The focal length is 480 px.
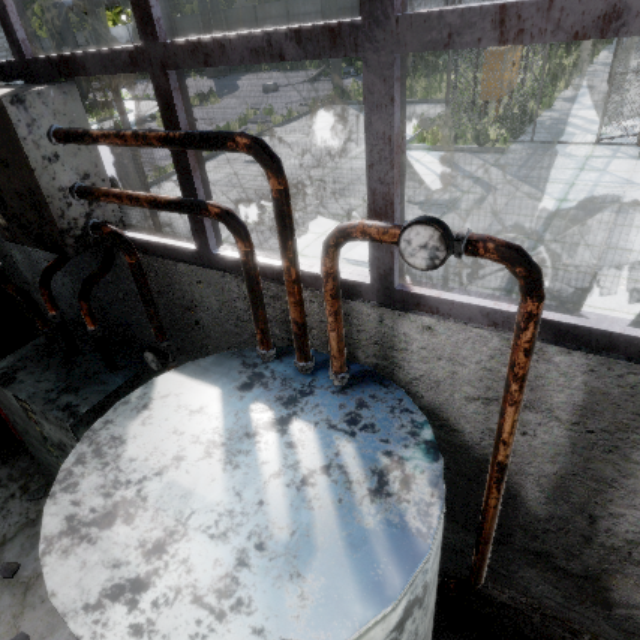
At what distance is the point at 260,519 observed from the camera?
209cm

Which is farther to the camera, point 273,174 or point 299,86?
point 299,86

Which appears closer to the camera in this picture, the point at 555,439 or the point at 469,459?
the point at 555,439

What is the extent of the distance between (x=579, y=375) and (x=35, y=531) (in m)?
5.07

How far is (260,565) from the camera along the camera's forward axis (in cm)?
190

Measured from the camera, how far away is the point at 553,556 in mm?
2938

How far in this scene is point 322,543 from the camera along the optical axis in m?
1.97

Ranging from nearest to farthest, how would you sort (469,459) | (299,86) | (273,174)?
1. (273,174)
2. (469,459)
3. (299,86)

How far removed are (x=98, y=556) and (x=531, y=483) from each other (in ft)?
7.53

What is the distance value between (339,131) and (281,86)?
11346 mm

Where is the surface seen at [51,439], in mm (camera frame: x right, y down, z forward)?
(-2381, 1066, 4028)

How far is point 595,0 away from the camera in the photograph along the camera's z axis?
1636mm

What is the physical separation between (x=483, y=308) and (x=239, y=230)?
4.31 ft

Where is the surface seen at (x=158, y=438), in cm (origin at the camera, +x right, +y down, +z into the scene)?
(-91, 66, 257)

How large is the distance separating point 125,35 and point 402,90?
5259 centimetres

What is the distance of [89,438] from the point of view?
8.57 feet

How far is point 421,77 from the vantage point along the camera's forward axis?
22392 mm

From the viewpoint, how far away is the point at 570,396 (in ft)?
7.64

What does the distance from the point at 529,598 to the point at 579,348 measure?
2.11m

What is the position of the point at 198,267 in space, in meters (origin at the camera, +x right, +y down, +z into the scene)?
(-0.85, -0.35, 3.31)

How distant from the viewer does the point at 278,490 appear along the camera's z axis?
87.1 inches

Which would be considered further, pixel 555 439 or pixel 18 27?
pixel 18 27

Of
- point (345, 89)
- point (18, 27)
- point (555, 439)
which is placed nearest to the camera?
point (555, 439)
